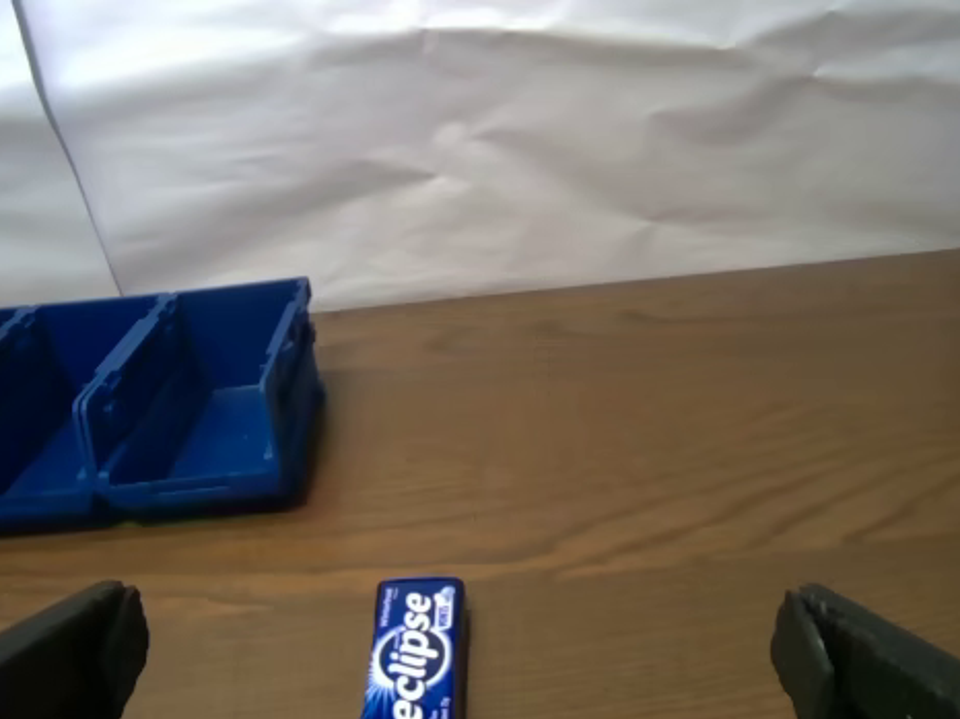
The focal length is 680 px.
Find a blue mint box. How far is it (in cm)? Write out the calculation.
Pixel: (415, 703)
Edges: (369, 658), (466, 660)
Apparent size = √((466 − 369)² + (660 − 658)²) = 97 px
True size ≈ 3.8 cm
Distance = focal length × true size ÷ apparent size = 680 × 3.8 ÷ 97 = 26.6 cm
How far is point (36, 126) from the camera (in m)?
0.526
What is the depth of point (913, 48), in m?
0.539
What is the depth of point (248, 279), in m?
0.600
